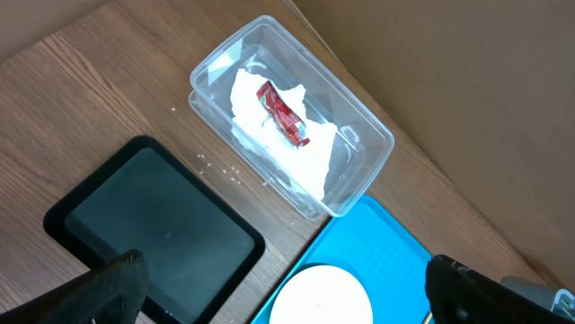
1. distance from camera to pixel (219, 273)? (in centimeters) Number only.
47.3
2. Depth reading at pixel (325, 248)? (in centimeters) Number only.
53.9
3. Pixel (286, 300) — depth? (in centimeters) Number only.
48.8
4. Distance, pixel (127, 118) to pixel (259, 262)? (in centimeters) Number only.
32.6
5. Camera-to-pixel (202, 138) range? (in centimeters) Number only.
51.2
6. What's the straight distance from pixel (286, 300) over to pixel (325, 248)? (in centimeters) Number only.
11.4
